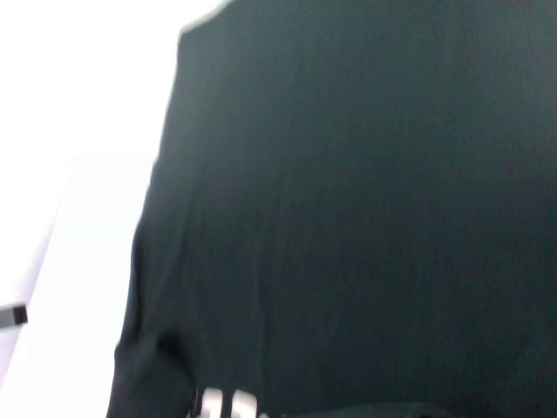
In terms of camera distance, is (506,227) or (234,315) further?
(234,315)

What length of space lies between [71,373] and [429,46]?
550 mm

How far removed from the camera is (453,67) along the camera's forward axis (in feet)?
1.244

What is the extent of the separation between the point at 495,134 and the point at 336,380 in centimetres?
19.0

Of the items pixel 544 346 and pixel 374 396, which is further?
pixel 374 396

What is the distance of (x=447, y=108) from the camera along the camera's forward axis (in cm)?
36.9

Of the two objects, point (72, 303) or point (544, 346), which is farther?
point (72, 303)

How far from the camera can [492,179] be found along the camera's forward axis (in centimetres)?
32.4

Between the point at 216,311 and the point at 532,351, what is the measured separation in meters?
0.273

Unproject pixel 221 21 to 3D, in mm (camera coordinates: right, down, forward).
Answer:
(-74, -245, 697)

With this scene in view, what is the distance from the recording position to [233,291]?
0.464 meters

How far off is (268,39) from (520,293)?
0.405 metres

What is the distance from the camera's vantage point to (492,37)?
1.192 feet

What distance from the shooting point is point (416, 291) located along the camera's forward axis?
33.5 centimetres

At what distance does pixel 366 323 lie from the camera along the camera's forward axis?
0.353 metres

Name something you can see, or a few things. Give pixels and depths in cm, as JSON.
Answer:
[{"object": "shirt", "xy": [366, 217], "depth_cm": 38.5}]

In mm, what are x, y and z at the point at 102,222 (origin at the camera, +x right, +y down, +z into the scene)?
(-250, 20, 755)

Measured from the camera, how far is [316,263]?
1.322ft
